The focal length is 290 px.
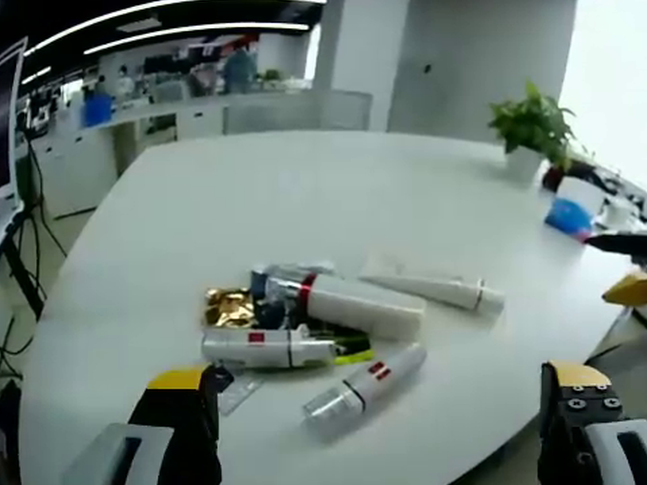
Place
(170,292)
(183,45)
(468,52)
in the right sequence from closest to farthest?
(170,292)
(468,52)
(183,45)

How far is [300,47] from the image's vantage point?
14.671 feet

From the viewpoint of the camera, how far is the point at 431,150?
100.8 centimetres

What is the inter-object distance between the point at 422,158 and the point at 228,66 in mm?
3655

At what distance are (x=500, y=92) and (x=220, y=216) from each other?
2747 millimetres

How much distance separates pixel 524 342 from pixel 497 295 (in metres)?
0.070

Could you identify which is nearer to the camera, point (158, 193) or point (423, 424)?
point (423, 424)

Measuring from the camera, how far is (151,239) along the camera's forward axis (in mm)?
413

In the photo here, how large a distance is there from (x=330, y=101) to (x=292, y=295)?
182.4cm

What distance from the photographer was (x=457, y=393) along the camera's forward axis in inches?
8.66

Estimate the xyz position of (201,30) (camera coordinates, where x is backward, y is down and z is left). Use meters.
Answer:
(-3.653, -3.634, 2.316)

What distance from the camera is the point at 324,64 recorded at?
2.465 metres

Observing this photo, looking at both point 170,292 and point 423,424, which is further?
point 170,292

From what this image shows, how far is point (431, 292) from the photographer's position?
1.077ft

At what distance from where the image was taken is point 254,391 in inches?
8.86

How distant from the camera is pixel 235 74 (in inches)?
130.46

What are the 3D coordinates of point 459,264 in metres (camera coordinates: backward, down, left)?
(-0.395, 0.033, -0.204)
